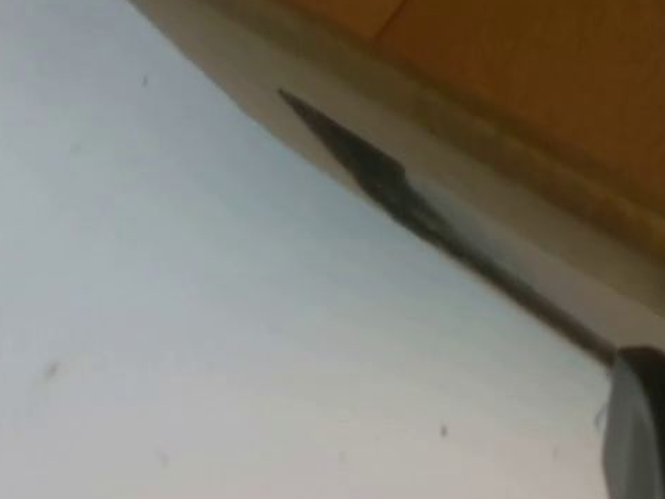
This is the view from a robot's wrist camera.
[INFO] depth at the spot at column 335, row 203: 420 millimetres
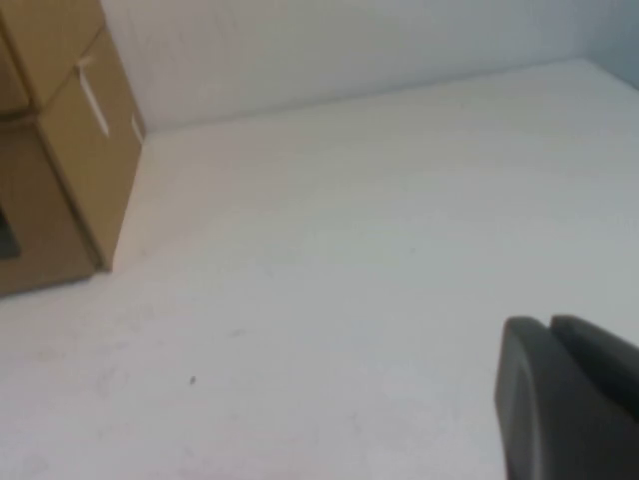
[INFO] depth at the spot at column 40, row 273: 472 millimetres
